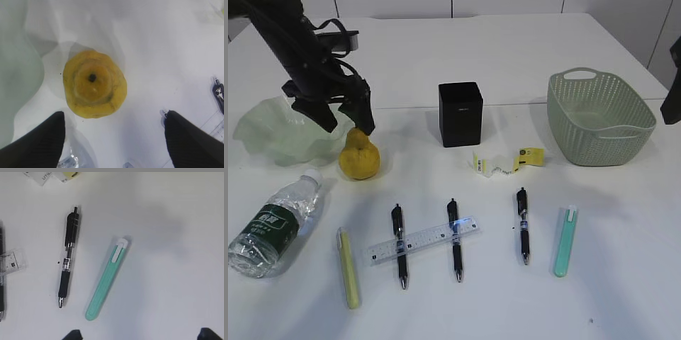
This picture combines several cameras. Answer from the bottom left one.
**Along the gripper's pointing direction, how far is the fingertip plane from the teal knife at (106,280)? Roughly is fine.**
Something like 224 millimetres.

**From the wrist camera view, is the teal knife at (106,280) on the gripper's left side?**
yes

